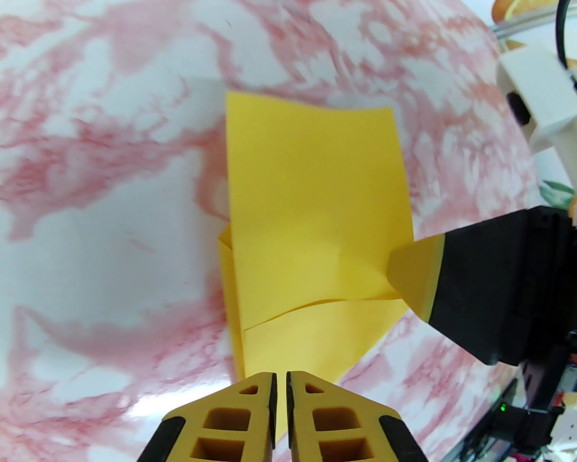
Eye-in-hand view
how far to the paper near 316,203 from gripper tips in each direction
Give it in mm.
Right by 28 mm, then up by 23 mm, then forward by 88 mm.
